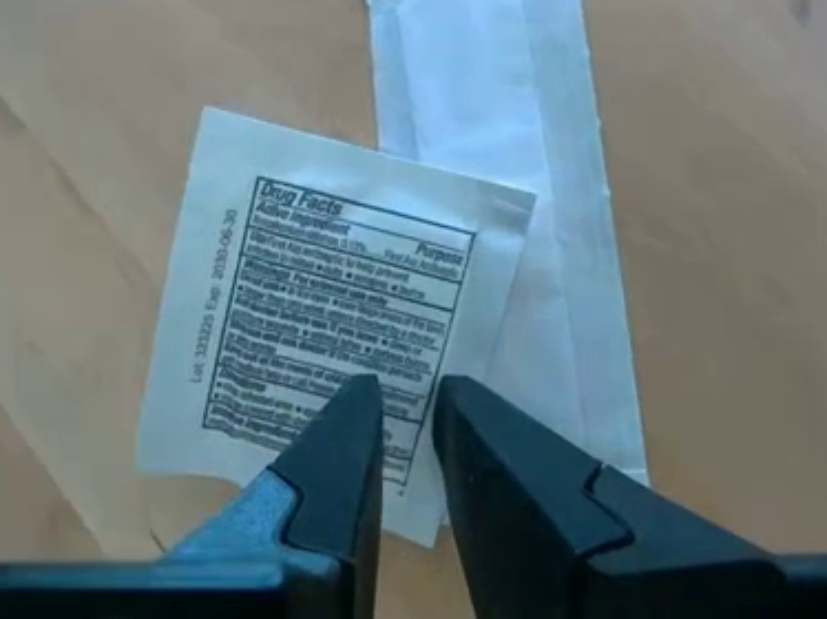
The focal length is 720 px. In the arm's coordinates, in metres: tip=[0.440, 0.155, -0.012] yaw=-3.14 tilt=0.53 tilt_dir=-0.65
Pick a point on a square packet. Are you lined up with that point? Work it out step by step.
Square packet: pixel (328, 326)
Where the gripper would land: (428, 414)
Gap right in the image ≈ -0.014 m
Gap up in the image ≈ 0.014 m
Image right, in the arm's axes = (cos(yaw), sin(yaw)) = (cos(-3.14), sin(-3.14)) = (-1.000, -0.002)
Image up, in the arm's axes = (-sin(yaw), cos(yaw)) = (0.002, -1.000)
Move = gap right · image right + gap up · image up = -0.014 · (-1.000, -0.002) + 0.014 · (0.002, -1.000) = (0.014, -0.014) m
Target = tip + move = (0.440, 0.155) + (0.014, -0.014) = (0.454, 0.141) m
Length of the move = √(0.014² + (-0.014)²) = 0.01980 m
Lined up (within 0.02 m)? 0.01980 < 0.02, so yes
